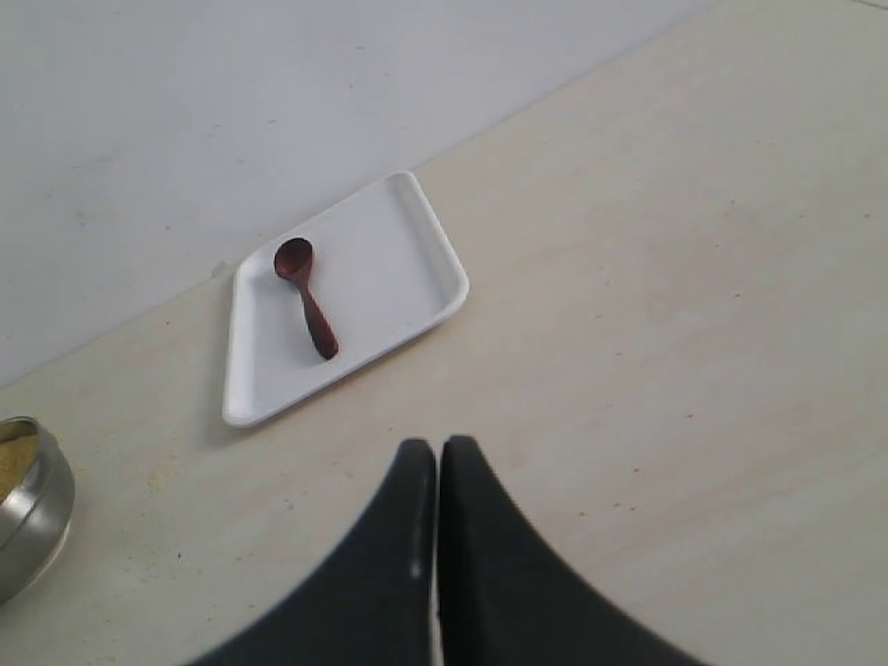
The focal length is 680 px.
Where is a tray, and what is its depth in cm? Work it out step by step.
Position in the image: (404, 250)
Endpoints: (228, 353), (443, 232)
Span in the image = √((443 - 228)² + (353 - 232)²) = 247 px
Real span ≈ 19.6 cm
Depth = focal length × real span / span in the image = 680 × 19.6 / 247 = 54.0 cm
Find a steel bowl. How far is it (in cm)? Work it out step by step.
Position in the image: (21, 501)
Endpoints: (37, 423), (37, 575)
Span in the image = 575 - 423 = 152 px
Real span ≈ 9.7 cm
Depth = focal length × real span / span in the image = 680 × 9.7 / 152 = 43.4 cm
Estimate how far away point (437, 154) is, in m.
0.671
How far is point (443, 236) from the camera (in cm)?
52.9
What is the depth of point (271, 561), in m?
0.373
